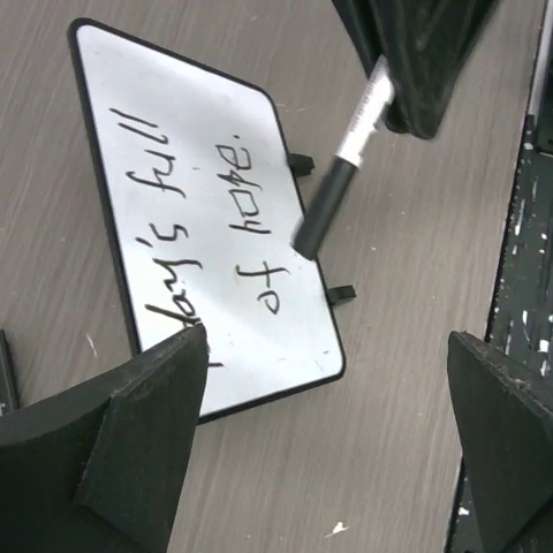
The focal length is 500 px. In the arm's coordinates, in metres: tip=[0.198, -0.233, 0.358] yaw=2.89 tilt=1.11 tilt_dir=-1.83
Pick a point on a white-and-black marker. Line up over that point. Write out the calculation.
White-and-black marker: at (379, 92)
Spot straight below the gripper: (326, 377)
Offset right in the picture: about 0.022 m
Offset up in the picture: about 0.100 m
Picture right, in the arm's axes = (cos(yaw), sin(yaw)) = (cos(2.89), sin(2.89)) = (-0.969, 0.249)
Picture up, in the arm's axes = (-sin(yaw), cos(yaw)) = (-0.249, -0.969)
Move = offset right * picture right + offset up * picture up = 0.022 * (-0.969, 0.249) + 0.100 * (-0.249, -0.969) = (-0.046, -0.091) m
Goal = tip + move = (0.198, -0.233) + (-0.046, -0.091) = (0.152, -0.324) m
Distance to move = sqrt((-0.046)^2 + (-0.091)^2) = 0.102 m
Lined up to begin with (within 0.02 m)? 0.102 >= 0.02, so no
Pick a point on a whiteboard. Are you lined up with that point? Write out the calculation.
Whiteboard: at (199, 195)
Spot straight below the gripper: (326, 377)
Offset right in the picture: about -0.098 m
Offset up in the picture: about 0.137 m
Picture right, in the arm's axes = (cos(yaw), sin(yaw)) = (cos(2.89), sin(2.89)) = (-0.969, 0.249)
Picture up, in the arm's axes = (-sin(yaw), cos(yaw)) = (-0.249, -0.969)
Move = offset right * picture right + offset up * picture up = -0.098 * (-0.969, 0.249) + 0.137 * (-0.249, -0.969) = (0.061, -0.157) m
Goal = tip + move = (0.198, -0.233) + (0.061, -0.157) = (0.259, -0.390) m
Distance to move = sqrt(0.061^2 + (-0.157)^2) = 0.168 m
Lined up (within 0.02 m)? 0.168 >= 0.02, so no
